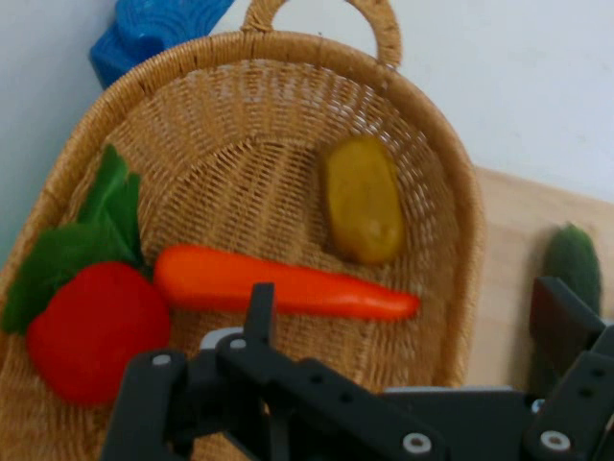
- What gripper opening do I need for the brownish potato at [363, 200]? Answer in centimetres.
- 4.9 centimetres
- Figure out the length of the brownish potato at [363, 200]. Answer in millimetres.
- 91 millimetres
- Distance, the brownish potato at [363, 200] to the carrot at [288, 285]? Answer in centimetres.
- 7.5 centimetres
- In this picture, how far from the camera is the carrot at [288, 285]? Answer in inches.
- 15.0 inches
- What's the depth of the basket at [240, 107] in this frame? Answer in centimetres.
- 44.2 centimetres
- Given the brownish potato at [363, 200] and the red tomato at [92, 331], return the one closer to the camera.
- the red tomato
